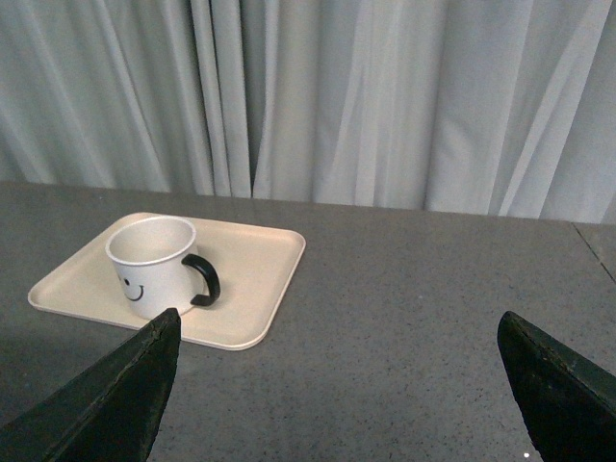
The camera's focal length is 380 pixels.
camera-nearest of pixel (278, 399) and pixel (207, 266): pixel (278, 399)
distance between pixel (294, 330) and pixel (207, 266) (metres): 0.118
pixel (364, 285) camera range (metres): 0.490
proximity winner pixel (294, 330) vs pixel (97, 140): pixel (294, 330)
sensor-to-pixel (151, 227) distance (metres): 0.459
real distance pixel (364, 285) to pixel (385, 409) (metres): 0.175
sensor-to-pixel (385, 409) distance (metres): 0.342
